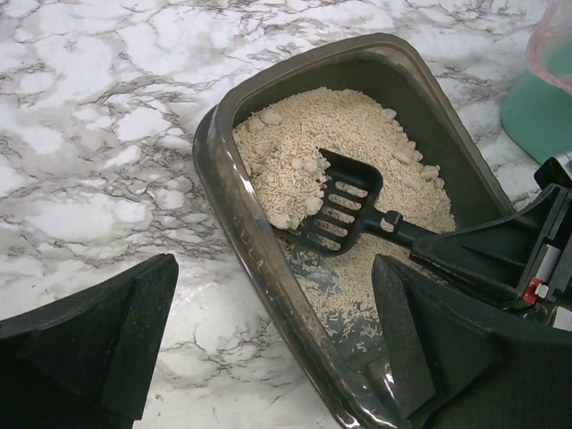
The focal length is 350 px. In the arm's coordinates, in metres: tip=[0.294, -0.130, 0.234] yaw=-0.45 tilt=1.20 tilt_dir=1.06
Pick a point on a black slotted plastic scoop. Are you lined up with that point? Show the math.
Black slotted plastic scoop: pixel (324, 234)
Spot straight below the gripper: (249, 305)
Gap right in the image ≈ 0.068 m
Gap up in the image ≈ 0.064 m
Image right, in the arm's axes = (cos(yaw), sin(yaw)) = (cos(-0.45), sin(-0.45)) = (0.900, -0.435)
Image up, in the arm's axes = (-sin(yaw), cos(yaw)) = (0.435, 0.900)
Move = gap right · image right + gap up · image up = 0.068 · (0.900, -0.435) + 0.064 · (0.435, 0.900) = (0.089, 0.028) m
New position = tip + move = (0.294, -0.130) + (0.089, 0.028) = (0.383, -0.102) m
Distance to move = √(0.089² + 0.028²) = 0.093 m
Lined up (within 0.02 m)? 0.093 ≥ 0.02, so no
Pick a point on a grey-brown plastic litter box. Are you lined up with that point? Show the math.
Grey-brown plastic litter box: pixel (380, 66)
Spot straight below the gripper: (249, 305)
Gap right in the image ≈ 0.124 m
Gap up in the image ≈ 0.236 m
Image right, in the arm's axes = (cos(yaw), sin(yaw)) = (cos(-0.45), sin(-0.45)) = (0.900, -0.435)
Image up, in the arm's axes = (-sin(yaw), cos(yaw)) = (0.435, 0.900)
Move = gap right · image right + gap up · image up = 0.124 · (0.900, -0.435) + 0.236 · (0.435, 0.900) = (0.214, 0.158) m
New position = tip + move = (0.294, -0.130) + (0.214, 0.158) = (0.508, 0.028) m
Distance to move = √(0.214² + 0.158²) = 0.266 m
Lined up (within 0.02 m)? 0.266 ≥ 0.02, so no
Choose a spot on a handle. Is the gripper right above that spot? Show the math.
Handle: pixel (406, 232)
Spot straight below the gripper: (249, 305)
Gap right in the image ≈ 0.130 m
Gap up in the image ≈ 0.055 m
Image right, in the arm's axes = (cos(yaw), sin(yaw)) = (cos(-0.45), sin(-0.45)) = (0.900, -0.435)
Image up, in the arm's axes = (-sin(yaw), cos(yaw)) = (0.435, 0.900)
Move = gap right · image right + gap up · image up = 0.130 · (0.900, -0.435) + 0.055 · (0.435, 0.900) = (0.141, -0.007) m
New position = tip + move = (0.294, -0.130) + (0.141, -0.007) = (0.435, -0.137) m
Distance to move = √(0.141² + (-0.007)²) = 0.141 m
Lined up (within 0.02 m)? 0.141 ≥ 0.02, so no
